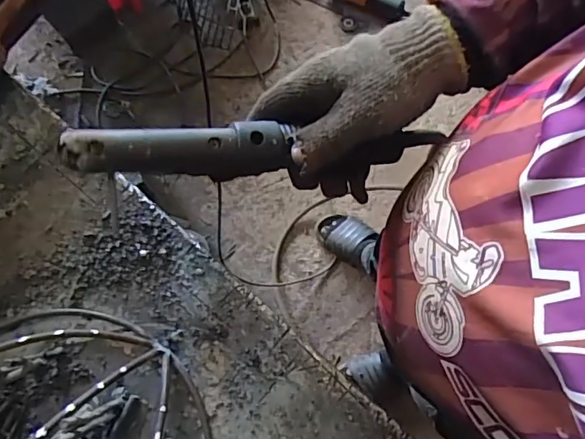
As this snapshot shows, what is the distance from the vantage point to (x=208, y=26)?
1433mm

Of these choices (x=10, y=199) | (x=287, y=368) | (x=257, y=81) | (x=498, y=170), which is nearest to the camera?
(x=498, y=170)

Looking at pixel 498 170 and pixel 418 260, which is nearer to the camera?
pixel 498 170

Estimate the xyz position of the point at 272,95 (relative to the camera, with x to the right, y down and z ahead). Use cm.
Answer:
(-1.4, -8.6, 35.6)

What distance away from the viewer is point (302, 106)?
351 mm

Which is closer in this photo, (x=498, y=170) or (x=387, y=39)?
(x=498, y=170)

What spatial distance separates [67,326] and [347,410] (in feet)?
0.72

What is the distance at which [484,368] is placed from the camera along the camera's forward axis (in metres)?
0.26

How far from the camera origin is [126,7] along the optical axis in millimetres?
1445

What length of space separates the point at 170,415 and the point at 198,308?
76 mm

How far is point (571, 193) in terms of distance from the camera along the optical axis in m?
0.23

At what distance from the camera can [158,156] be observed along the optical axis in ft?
1.04

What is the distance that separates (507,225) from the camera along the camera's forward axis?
0.828ft

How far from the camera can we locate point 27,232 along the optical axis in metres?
0.41

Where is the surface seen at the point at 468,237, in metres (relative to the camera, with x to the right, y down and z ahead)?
(0.094, 0.010, 0.271)

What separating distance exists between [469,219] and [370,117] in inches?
3.70

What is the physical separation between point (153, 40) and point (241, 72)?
0.29 metres

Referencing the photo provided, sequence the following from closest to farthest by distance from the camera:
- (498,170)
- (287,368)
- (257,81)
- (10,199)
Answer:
1. (498,170)
2. (287,368)
3. (10,199)
4. (257,81)

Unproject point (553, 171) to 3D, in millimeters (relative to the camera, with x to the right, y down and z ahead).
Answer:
(123, -23, 238)

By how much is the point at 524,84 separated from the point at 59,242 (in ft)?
1.16

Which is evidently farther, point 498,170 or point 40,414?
point 40,414

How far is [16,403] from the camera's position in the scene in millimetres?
372

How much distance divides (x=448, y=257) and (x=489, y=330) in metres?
0.04
